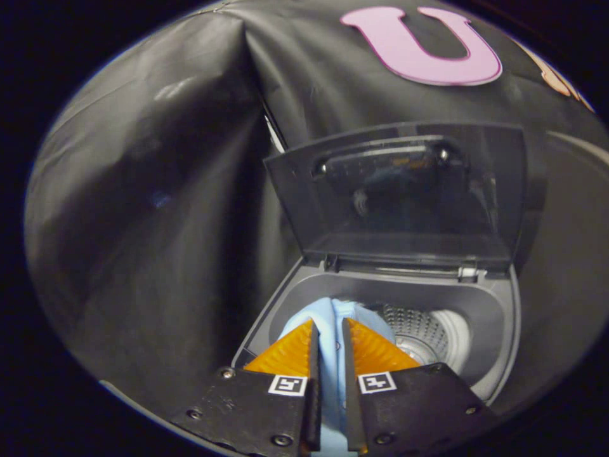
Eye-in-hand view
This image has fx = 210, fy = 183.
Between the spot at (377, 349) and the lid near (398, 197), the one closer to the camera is the spot at (377, 349).
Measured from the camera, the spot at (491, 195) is 15.0 centimetres away.
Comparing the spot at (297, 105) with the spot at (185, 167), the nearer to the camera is the spot at (185, 167).
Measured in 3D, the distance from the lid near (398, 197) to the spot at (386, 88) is 27.5 centimetres.
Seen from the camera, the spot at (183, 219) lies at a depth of 32.0 centimetres.
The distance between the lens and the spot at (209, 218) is 35.3 centimetres.
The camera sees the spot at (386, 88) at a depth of 27.9 centimetres.
